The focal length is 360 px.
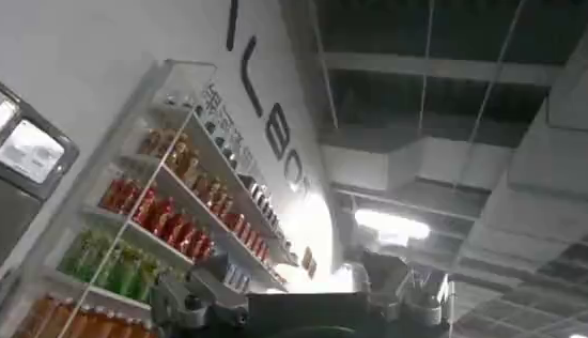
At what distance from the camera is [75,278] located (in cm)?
139.5

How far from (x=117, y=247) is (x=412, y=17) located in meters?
3.767

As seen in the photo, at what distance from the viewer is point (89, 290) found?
1.357 meters

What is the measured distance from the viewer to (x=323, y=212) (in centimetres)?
596.5

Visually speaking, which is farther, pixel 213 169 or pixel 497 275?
pixel 497 275

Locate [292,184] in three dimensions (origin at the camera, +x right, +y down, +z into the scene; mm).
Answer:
(-26, 195, 4432)

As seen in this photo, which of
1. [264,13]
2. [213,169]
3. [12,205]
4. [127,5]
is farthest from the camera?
[264,13]

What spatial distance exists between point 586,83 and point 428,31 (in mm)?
1491

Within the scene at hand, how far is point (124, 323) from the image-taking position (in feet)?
4.944

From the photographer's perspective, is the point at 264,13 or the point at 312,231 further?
the point at 312,231

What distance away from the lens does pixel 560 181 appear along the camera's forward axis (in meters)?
3.986

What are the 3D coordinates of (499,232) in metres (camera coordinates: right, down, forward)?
(3.049, 0.945, 5.299)

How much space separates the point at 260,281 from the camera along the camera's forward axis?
351.9 cm

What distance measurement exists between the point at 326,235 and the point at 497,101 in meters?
3.480

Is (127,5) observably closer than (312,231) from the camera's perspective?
Yes

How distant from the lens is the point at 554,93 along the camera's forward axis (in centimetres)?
340.9

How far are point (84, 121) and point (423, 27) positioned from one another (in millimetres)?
3496

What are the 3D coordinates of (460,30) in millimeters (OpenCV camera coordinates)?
(1698, -1414, 3695)

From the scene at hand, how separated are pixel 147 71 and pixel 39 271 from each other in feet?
3.618

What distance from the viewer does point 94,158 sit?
5.459 ft

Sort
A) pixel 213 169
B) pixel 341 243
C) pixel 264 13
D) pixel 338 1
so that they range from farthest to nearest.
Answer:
pixel 341 243 > pixel 338 1 > pixel 264 13 > pixel 213 169

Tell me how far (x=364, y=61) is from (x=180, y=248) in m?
2.938

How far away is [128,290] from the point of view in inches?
64.82
